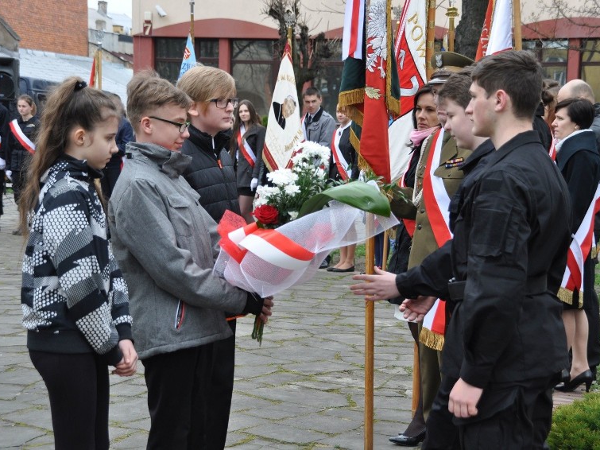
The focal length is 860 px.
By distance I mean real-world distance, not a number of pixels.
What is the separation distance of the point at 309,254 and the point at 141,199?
711 millimetres

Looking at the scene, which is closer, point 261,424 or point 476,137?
point 476,137

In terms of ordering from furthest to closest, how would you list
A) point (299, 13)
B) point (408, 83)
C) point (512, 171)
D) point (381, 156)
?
point (299, 13)
point (408, 83)
point (381, 156)
point (512, 171)

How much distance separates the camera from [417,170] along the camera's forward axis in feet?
15.3

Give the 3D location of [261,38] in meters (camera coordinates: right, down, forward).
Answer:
(-1.39, -6.64, 30.51)

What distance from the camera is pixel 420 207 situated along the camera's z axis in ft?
14.5

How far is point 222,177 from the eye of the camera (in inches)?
161

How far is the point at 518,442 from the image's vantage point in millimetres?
2799

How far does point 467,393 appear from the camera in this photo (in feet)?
9.07

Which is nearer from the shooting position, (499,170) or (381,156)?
(499,170)

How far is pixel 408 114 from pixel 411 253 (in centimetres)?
193

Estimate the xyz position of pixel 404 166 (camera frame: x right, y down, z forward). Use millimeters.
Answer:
(777, -436, 6387)

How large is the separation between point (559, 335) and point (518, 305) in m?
0.26

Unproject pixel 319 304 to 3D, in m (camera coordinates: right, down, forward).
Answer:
(0.21, 0.84, 9.10)

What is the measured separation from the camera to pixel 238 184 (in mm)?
12114

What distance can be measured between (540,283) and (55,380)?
173cm

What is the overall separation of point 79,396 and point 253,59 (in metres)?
28.5

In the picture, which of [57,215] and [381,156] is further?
[381,156]

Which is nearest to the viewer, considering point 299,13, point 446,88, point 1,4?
point 446,88

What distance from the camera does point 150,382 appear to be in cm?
359

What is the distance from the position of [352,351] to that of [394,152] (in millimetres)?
1749

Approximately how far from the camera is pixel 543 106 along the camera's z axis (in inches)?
243

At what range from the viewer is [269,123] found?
40.3 feet
